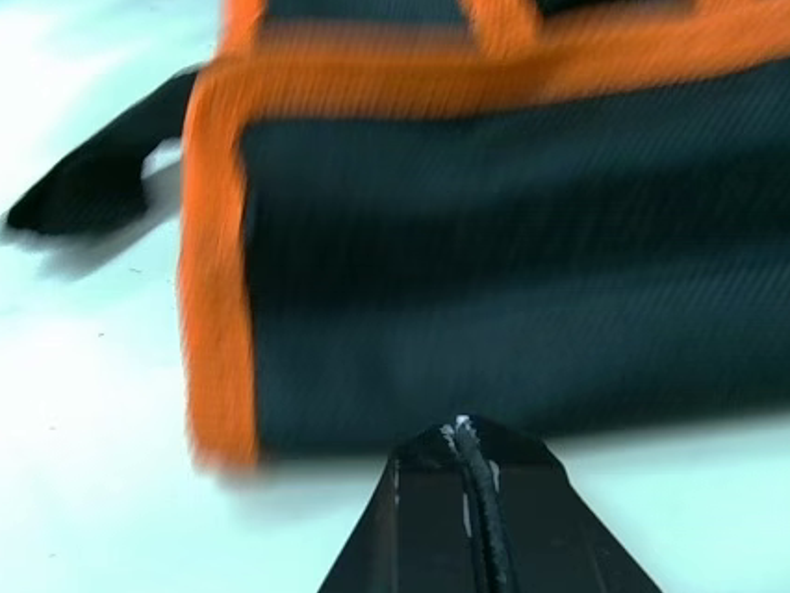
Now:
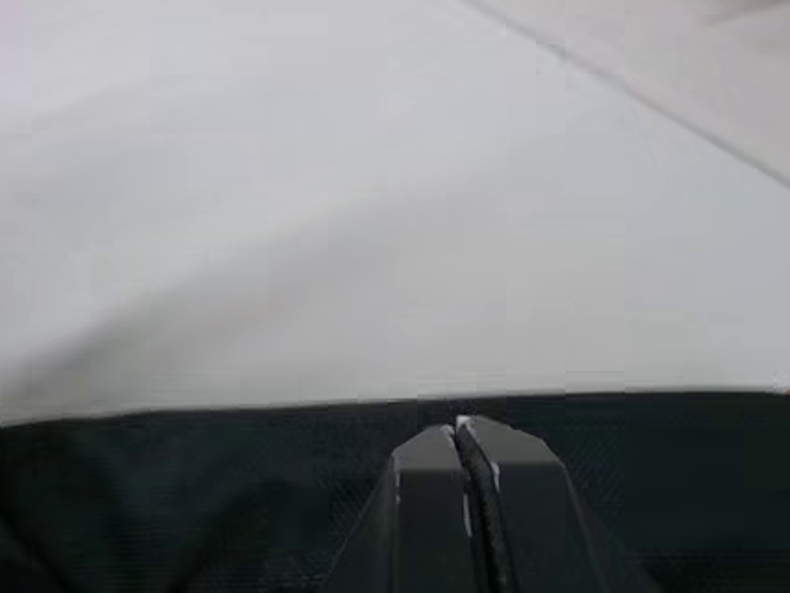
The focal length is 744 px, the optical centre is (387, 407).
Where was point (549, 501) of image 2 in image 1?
on the gripper
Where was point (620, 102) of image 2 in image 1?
out of view
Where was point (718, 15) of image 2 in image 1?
out of view
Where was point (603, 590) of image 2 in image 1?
on the gripper
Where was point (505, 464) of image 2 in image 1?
on the gripper
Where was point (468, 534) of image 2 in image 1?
on the gripper
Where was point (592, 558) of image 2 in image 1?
on the gripper
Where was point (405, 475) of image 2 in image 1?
on the gripper
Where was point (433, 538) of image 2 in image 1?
on the gripper
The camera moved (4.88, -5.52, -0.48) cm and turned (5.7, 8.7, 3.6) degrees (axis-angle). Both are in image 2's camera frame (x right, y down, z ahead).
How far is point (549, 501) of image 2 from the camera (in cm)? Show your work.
Match in image 1: it moves with the camera, so can't triangulate
Depth by eye ≈ 7.1 cm
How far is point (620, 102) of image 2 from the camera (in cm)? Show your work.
Match in image 1: out of view, so can't triangulate
Depth by eye ≈ 25.6 cm
